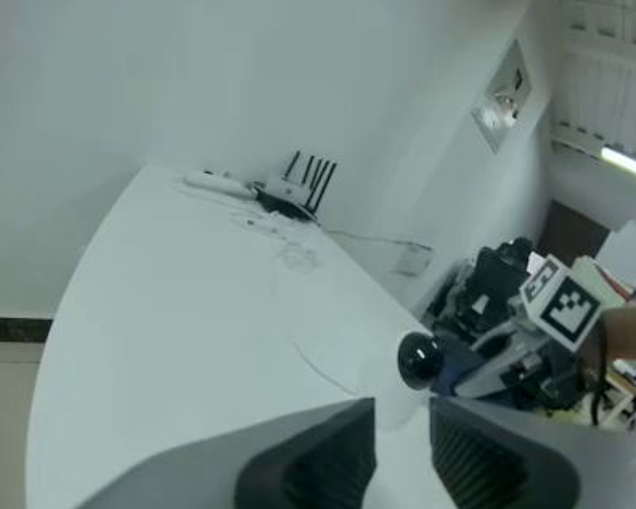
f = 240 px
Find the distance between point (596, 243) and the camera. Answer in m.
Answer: 2.256 metres
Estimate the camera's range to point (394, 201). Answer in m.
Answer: 1.244 metres
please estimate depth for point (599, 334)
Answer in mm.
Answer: 125 millimetres
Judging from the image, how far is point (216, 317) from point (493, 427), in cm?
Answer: 32.1 centimetres
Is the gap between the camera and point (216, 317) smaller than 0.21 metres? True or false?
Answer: false
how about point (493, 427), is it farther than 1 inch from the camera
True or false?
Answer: true
